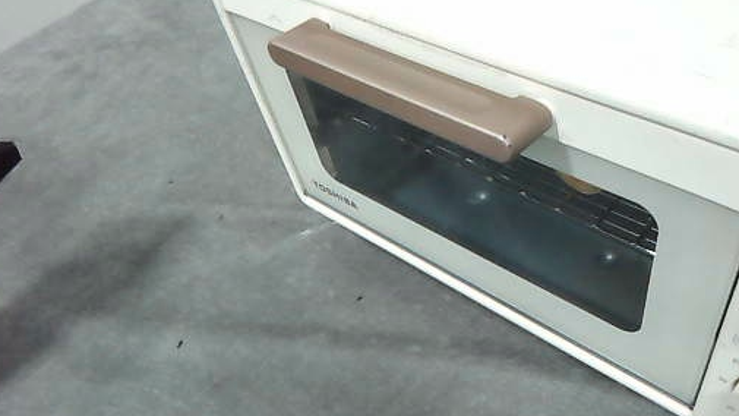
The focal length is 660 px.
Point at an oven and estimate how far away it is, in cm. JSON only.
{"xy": [660, 91], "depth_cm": 22.3}
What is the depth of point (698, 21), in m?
0.244
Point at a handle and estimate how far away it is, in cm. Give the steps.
Pixel: (410, 88)
Edges: (397, 118), (418, 63)
Apparent span = sqrt((418 - 397)^2 + (118 - 63)^2) = 59 px
Actual span: about 2.6 cm
Depth = focal length * actual span / apparent span = 660 * 2.6 / 59 = 29.1 cm
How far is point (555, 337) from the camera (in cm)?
38.1
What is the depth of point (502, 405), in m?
0.392
